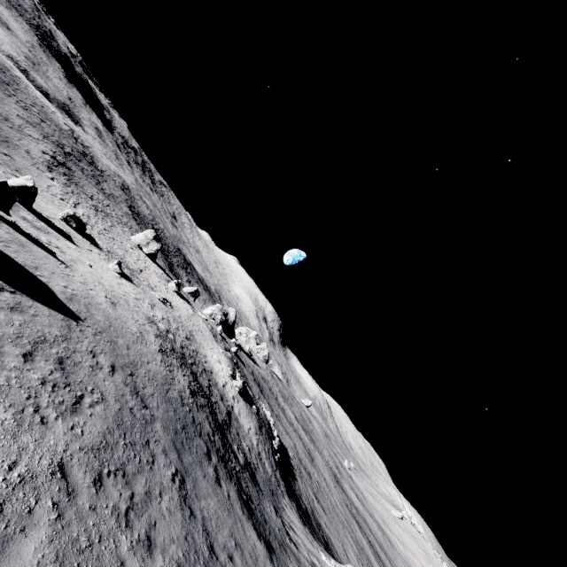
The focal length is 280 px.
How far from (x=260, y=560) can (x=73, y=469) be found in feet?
30.5

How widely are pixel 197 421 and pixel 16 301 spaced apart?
10906 mm

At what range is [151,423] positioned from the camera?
11531 millimetres

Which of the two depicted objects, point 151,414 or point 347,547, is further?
point 347,547

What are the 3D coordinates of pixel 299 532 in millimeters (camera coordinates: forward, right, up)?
(19516, 1067, -17168)

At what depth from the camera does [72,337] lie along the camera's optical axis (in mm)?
11133

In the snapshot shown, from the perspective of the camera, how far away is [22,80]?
59625mm

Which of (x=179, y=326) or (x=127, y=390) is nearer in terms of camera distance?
(x=127, y=390)

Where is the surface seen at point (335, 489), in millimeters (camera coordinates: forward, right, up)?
(67750, 12386, -49225)

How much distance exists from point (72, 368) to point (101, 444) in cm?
298

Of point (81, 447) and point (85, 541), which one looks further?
point (81, 447)

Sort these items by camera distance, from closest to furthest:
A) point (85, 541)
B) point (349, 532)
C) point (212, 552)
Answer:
point (85, 541), point (212, 552), point (349, 532)

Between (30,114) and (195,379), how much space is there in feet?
199

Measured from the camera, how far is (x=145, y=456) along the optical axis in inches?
379

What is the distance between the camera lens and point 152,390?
13898 millimetres

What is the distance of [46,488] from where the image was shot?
19.0 ft

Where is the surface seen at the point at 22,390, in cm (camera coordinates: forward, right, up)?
(719, -661, -271)

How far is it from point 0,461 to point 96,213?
54590 mm

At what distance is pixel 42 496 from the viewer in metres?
5.62

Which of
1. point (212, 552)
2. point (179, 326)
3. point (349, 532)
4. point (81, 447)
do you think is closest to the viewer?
point (81, 447)

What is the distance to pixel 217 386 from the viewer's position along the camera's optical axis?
94.4 feet

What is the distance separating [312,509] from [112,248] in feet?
150

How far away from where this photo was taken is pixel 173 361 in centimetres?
2064
